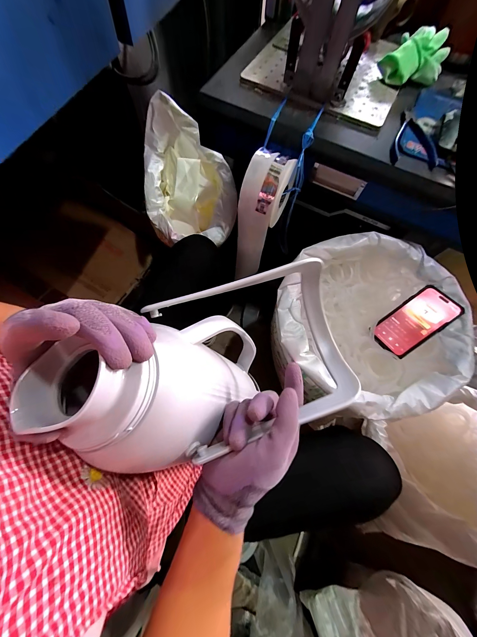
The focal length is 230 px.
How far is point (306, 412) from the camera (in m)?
0.216
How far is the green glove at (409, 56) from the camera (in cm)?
45.1
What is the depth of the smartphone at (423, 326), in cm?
46.8
